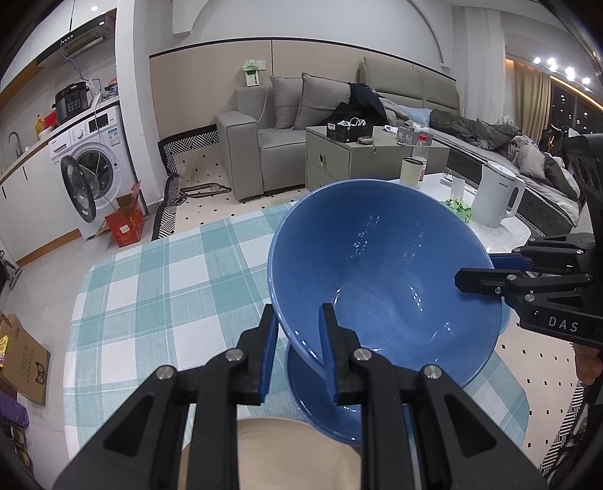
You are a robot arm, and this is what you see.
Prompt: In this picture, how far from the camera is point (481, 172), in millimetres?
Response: 1141 millimetres

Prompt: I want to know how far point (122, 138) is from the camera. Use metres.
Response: 1.001 metres

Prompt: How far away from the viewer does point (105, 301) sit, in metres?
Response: 0.323 metres

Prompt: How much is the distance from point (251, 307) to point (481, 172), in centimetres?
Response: 165.2 centimetres

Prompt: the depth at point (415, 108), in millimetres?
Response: 1892 millimetres

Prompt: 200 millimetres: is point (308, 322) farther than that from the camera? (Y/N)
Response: N

